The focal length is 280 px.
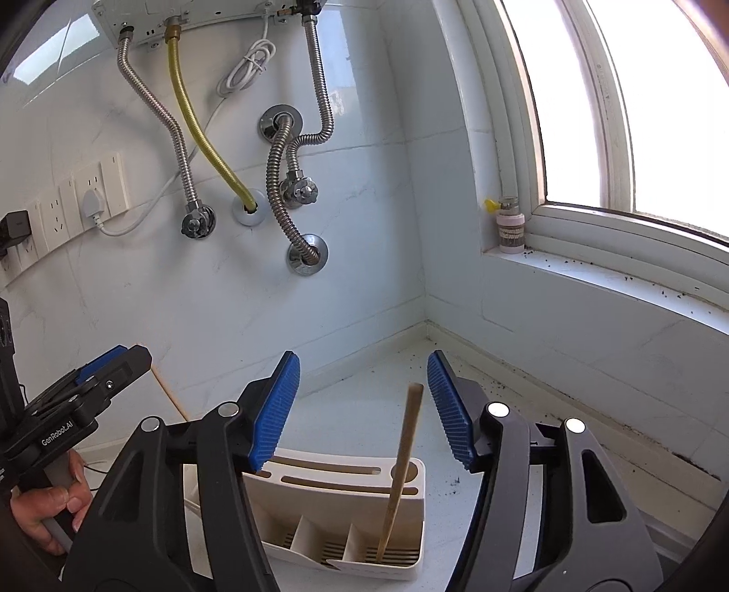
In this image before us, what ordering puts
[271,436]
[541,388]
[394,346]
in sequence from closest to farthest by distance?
[271,436]
[541,388]
[394,346]

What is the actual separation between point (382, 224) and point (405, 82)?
0.875 ft

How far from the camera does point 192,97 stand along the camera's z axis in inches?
10.91

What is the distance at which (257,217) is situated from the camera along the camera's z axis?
1.250 ft

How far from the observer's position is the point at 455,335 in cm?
52.8

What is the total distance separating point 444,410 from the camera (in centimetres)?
9.1

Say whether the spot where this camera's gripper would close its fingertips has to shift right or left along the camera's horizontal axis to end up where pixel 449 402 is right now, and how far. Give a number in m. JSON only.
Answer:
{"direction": "right", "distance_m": 0.029}

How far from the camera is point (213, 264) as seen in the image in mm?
372

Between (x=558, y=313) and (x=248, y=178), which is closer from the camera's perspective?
(x=558, y=313)

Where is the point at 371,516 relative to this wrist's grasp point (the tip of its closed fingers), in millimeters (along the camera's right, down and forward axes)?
(5, 135, 31)

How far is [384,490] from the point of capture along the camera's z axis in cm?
15.1

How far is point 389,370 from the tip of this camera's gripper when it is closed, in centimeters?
41.7

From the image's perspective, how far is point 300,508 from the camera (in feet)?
0.585

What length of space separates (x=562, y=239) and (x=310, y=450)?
1.608 ft

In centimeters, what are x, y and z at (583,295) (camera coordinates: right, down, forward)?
(26.9, 0.8, 26.5)

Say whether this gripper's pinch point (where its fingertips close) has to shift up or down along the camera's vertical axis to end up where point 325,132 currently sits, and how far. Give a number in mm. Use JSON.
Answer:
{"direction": "up", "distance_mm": 245}

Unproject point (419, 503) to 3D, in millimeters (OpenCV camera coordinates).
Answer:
(38, 142, 142)

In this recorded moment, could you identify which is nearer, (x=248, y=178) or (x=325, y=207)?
(x=248, y=178)

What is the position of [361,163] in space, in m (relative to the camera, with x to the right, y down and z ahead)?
(-0.002, -0.207, 0.433)

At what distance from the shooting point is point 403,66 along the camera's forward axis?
0.372 m

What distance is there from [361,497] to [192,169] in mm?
420

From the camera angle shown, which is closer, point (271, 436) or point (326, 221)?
point (271, 436)

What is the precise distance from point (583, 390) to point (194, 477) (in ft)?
1.579

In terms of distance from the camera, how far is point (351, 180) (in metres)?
0.436

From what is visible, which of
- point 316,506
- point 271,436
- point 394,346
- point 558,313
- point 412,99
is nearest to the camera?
point 271,436

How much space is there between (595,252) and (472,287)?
219mm

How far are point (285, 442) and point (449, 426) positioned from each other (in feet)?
1.306
